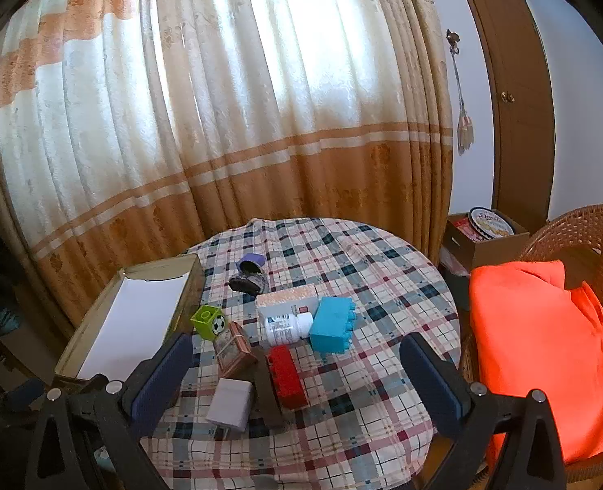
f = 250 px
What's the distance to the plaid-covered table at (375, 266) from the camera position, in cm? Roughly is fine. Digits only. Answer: 38
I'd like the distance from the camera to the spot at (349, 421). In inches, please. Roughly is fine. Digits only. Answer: 7
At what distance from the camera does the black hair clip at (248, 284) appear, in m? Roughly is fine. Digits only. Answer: 0.37
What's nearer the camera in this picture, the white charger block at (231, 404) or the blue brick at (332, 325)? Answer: white charger block
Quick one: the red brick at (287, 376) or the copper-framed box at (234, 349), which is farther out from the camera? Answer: copper-framed box
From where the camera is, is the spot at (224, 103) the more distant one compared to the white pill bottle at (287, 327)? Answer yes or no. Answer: yes
